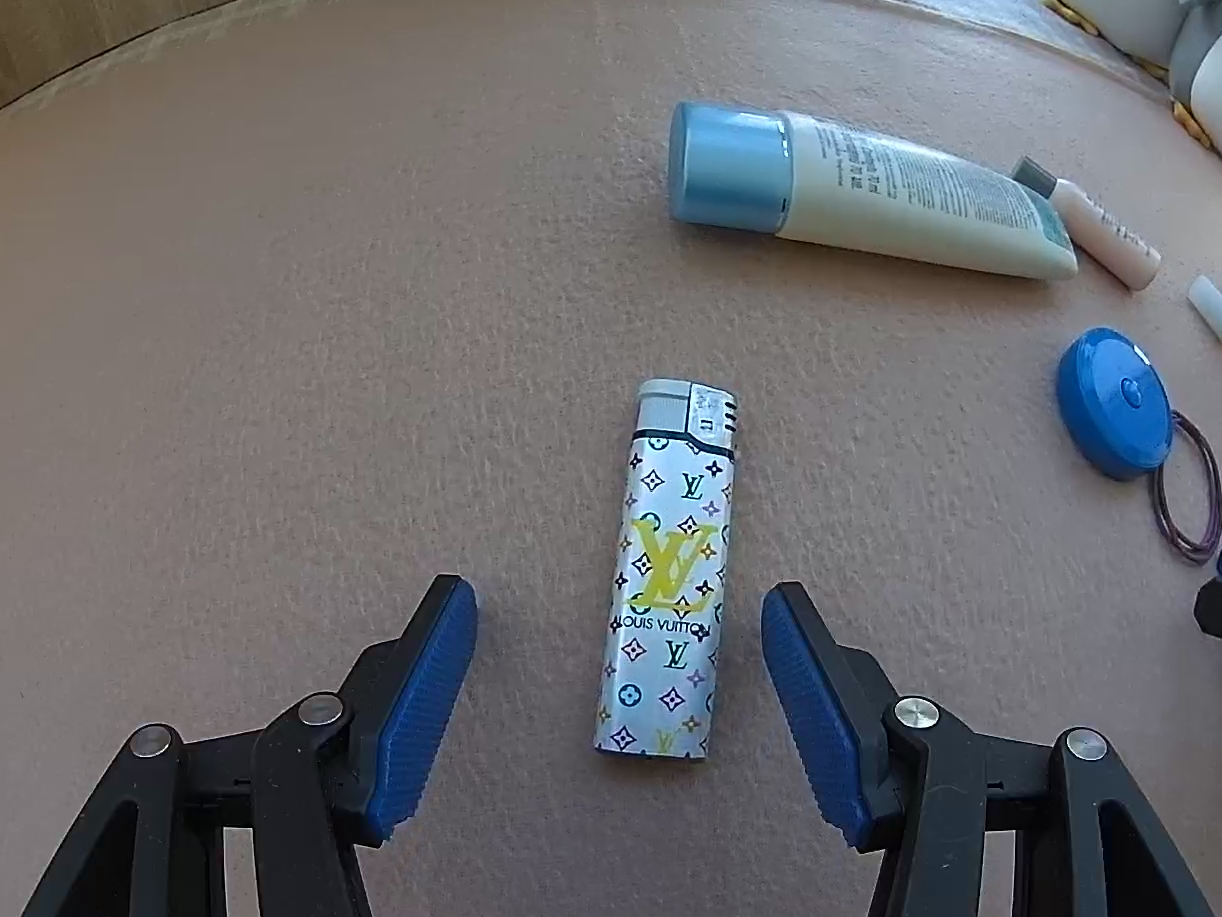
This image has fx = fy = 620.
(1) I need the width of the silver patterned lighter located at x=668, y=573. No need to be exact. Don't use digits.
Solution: twenty-three millimetres
